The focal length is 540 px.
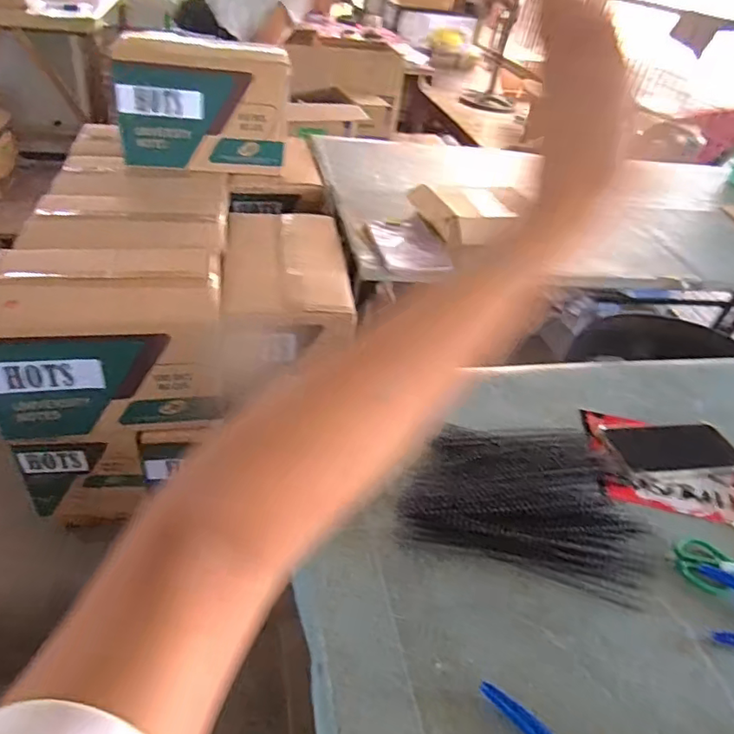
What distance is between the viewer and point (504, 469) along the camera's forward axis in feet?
2.079

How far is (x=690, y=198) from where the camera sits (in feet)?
7.036

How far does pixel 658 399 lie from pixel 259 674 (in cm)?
71.9

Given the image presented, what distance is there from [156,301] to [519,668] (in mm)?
883

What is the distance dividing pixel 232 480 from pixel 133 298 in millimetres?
930

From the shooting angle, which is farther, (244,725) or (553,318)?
(553,318)

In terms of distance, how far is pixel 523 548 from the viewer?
1.883 ft

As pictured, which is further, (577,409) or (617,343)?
(617,343)

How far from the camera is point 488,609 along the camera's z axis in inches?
20.58

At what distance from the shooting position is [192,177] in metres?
1.505

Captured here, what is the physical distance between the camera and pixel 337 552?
53.4 centimetres

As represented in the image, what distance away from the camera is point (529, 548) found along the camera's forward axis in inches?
22.63

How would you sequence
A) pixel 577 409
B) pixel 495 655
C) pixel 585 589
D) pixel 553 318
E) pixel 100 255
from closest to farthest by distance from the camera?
pixel 495 655, pixel 585 589, pixel 577 409, pixel 100 255, pixel 553 318

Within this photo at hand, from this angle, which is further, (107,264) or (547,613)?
(107,264)

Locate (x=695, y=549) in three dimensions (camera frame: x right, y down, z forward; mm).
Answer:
(342, 190, 601)

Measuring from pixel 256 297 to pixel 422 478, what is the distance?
657mm

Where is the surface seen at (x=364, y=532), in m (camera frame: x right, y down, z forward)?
(-0.005, 0.167, 0.556)

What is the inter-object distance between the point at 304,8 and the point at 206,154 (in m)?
1.306

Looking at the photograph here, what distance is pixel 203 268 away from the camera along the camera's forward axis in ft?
3.715

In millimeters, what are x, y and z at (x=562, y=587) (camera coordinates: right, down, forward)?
(188, 213, 551)

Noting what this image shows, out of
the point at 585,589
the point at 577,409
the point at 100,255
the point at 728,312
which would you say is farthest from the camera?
the point at 728,312

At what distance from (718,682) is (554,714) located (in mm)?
160

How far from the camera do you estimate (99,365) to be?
103.4cm
